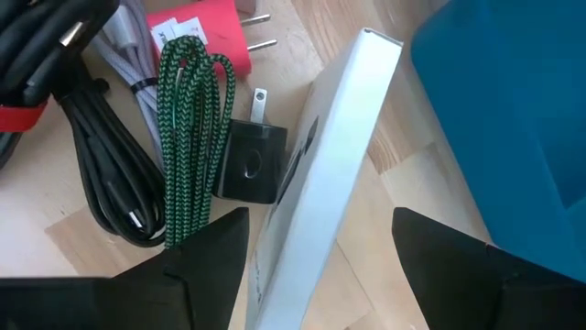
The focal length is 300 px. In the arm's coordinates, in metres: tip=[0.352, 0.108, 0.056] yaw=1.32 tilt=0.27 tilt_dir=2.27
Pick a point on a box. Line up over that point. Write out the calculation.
Box: pixel (320, 174)
Spot straight below the gripper: (323, 218)
Gap right in the image ≈ -0.005 m
Gap up in the image ≈ 0.018 m
Image right, in the arm's axes = (cos(yaw), sin(yaw)) = (cos(1.32), sin(1.32)) = (0.248, 0.969)
Image up, in the arm's axes = (-sin(yaw), cos(yaw)) = (-0.969, 0.248)
Move = gap right * image right + gap up * image up = -0.005 * (0.248, 0.969) + 0.018 * (-0.969, 0.248) = (-0.019, 0.000) m
Target = tip + move = (0.352, 0.108) + (-0.019, 0.000) = (0.333, 0.108) m
Distance to move = sqrt((-0.019)^2 + 0.000^2) = 0.019 m
Lined up before the move (within 0.02 m)? 0.019 < 0.02, so yes
